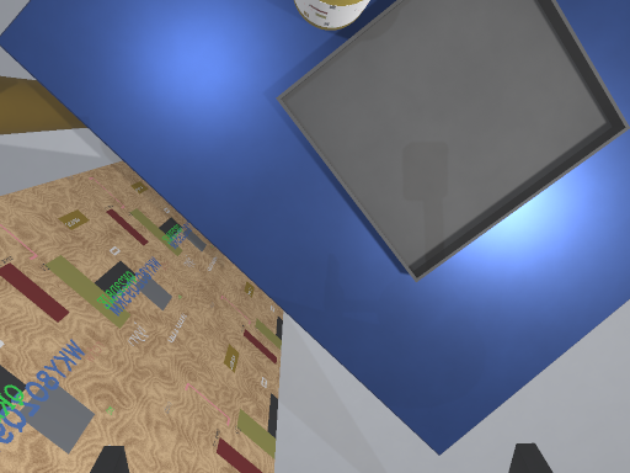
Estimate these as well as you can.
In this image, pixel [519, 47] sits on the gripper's right.
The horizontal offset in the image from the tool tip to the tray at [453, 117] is 13 centimeters right.
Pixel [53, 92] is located 42 centimeters from the end effector's fingertips.
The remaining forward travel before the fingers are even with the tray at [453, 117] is 36 centimeters.
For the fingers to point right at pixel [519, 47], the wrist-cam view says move up.
